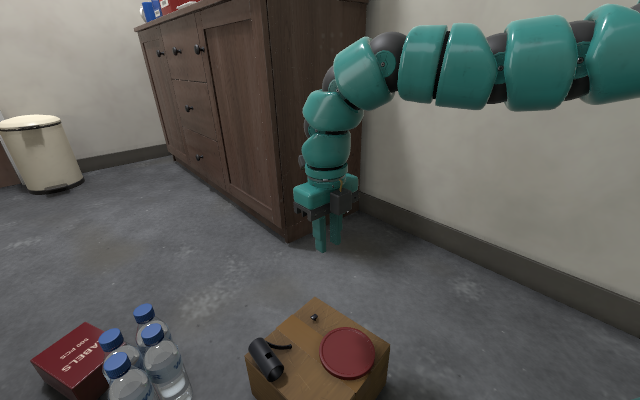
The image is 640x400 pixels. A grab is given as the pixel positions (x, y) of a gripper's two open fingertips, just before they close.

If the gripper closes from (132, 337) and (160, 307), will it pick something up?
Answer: Yes

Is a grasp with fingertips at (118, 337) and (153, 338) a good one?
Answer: No

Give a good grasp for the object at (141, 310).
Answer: [[131, 329], [161, 314]]

